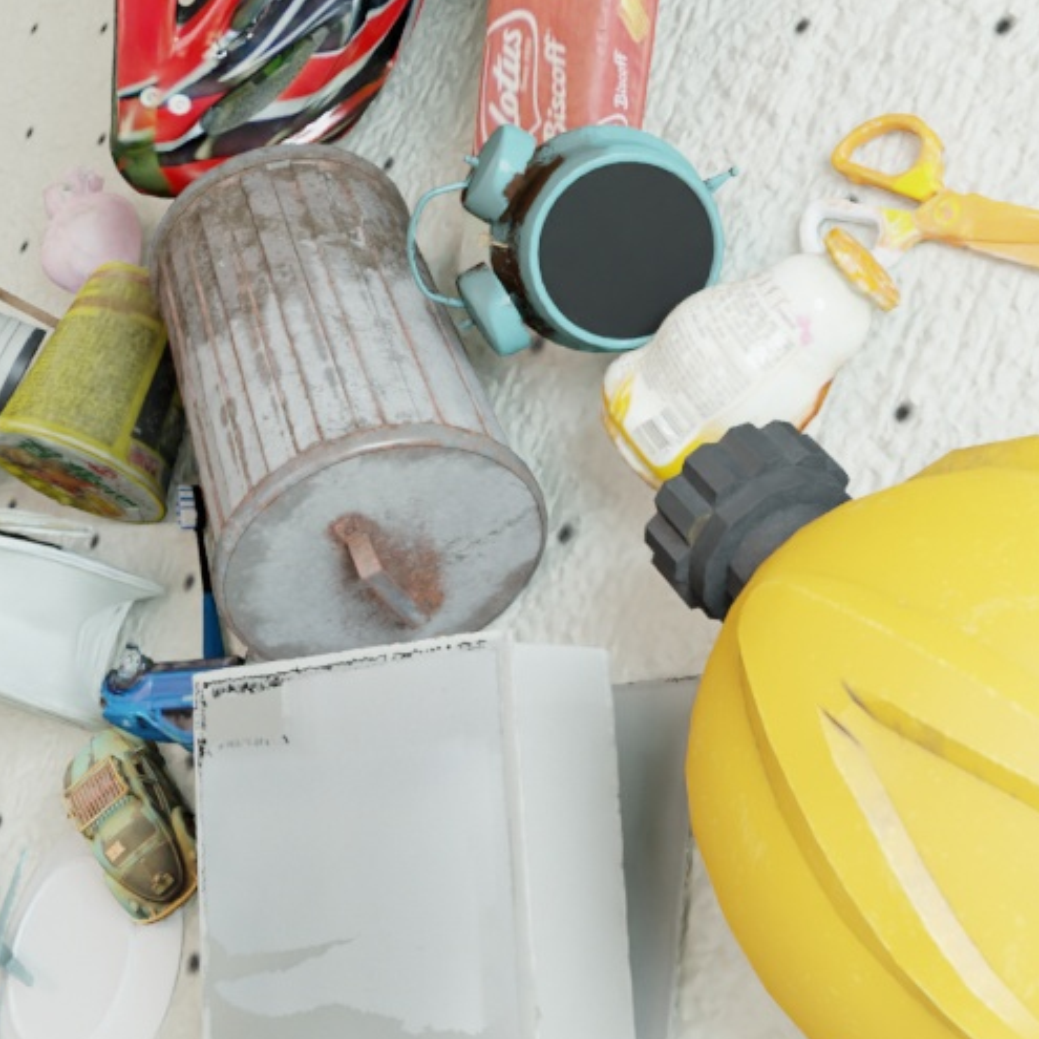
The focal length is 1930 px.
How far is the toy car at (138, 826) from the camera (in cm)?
86.1
